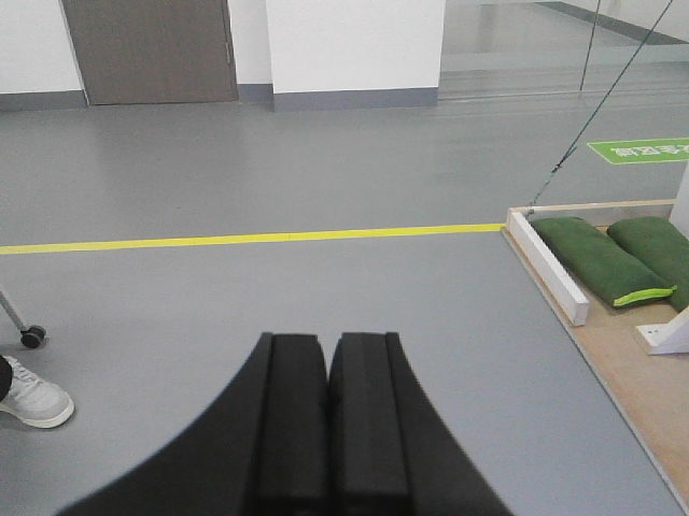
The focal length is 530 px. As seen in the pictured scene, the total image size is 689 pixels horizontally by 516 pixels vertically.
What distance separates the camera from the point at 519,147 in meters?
2.51

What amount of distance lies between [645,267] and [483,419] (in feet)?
2.29

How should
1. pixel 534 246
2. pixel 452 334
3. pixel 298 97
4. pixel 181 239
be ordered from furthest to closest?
pixel 298 97, pixel 181 239, pixel 534 246, pixel 452 334

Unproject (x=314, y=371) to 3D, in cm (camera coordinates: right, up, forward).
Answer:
(-0.4, -3.1, 12.0)

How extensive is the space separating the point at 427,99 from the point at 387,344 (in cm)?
309.3

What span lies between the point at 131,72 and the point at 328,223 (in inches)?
76.49

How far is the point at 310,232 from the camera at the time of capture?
1909 millimetres

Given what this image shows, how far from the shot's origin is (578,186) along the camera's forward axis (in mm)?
2184

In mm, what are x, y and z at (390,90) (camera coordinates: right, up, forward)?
(340, 826, 3055)

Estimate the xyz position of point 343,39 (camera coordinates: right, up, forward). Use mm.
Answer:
(71, 1065, 2907)

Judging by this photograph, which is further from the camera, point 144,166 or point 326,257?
point 144,166

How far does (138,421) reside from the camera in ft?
3.98

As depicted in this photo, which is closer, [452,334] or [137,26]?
[452,334]

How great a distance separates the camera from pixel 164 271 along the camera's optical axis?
1732 millimetres

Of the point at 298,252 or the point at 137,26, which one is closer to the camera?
the point at 298,252

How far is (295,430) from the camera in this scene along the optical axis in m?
0.10

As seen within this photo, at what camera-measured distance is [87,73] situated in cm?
319.3

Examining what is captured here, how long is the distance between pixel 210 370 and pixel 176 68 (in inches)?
93.13

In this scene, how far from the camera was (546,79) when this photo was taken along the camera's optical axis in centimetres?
321.3

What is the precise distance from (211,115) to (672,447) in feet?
8.78

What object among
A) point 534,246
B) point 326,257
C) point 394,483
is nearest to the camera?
point 394,483

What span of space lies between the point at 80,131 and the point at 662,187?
281.4 centimetres

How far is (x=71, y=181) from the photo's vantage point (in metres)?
2.37
